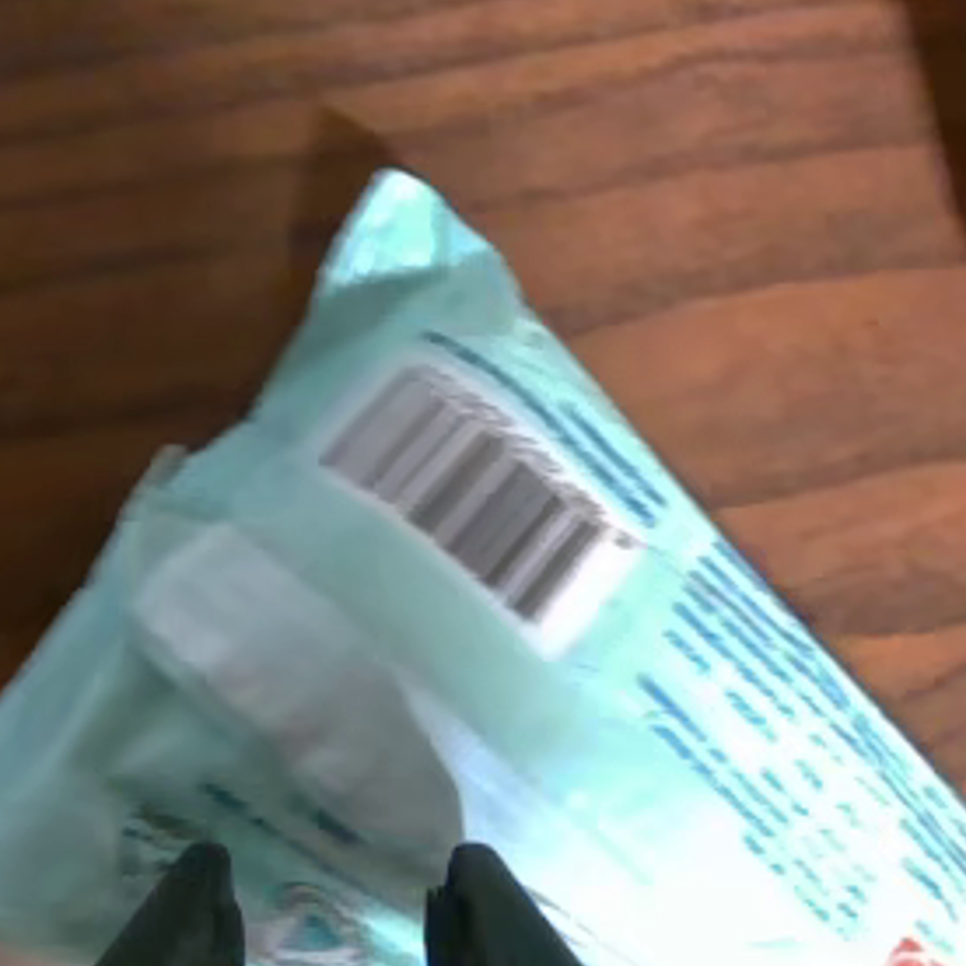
Question: Give me the range from the camera to the barcode at column 432, row 449. A rough figure will do. Tell me briefly.
Answer: Close to 10 centimeters.

